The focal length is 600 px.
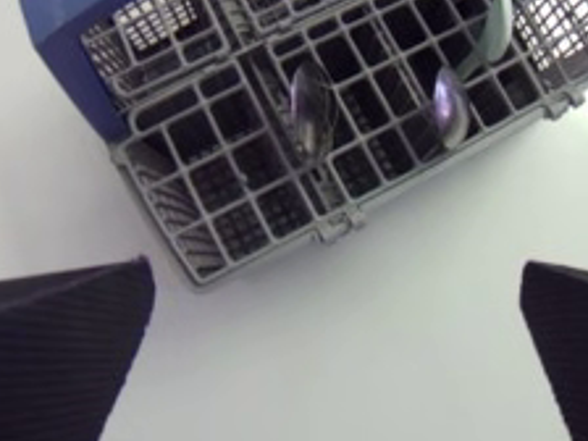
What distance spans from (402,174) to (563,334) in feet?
0.419

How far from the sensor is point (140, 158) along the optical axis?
217mm

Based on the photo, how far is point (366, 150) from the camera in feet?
0.704

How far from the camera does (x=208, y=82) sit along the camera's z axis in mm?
217

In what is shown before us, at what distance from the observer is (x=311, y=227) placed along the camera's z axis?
210 mm

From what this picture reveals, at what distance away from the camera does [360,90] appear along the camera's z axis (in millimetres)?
223

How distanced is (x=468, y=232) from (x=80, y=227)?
0.738 feet

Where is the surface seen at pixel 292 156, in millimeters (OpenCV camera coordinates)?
(-1, -23, 214)

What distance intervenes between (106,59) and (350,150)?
9.9 centimetres

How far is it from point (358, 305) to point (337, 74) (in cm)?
14.8

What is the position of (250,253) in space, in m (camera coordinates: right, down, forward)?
(-0.016, 0.013, 0.225)

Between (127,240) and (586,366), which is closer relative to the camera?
(586,366)

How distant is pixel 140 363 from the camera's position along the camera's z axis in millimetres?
329

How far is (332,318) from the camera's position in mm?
329

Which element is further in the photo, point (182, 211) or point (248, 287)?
point (248, 287)

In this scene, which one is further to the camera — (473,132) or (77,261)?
(77,261)

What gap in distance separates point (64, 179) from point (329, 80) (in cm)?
20.1

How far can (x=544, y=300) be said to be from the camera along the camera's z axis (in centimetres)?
9.8

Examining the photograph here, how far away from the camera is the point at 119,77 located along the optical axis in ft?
0.702

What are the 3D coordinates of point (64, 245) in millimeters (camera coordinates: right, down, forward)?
(-136, 18, 335)

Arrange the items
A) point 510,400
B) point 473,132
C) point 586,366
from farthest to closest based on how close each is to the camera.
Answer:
point 510,400 > point 473,132 > point 586,366

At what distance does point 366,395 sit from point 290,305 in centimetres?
6.7

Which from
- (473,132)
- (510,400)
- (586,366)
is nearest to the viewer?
(586,366)
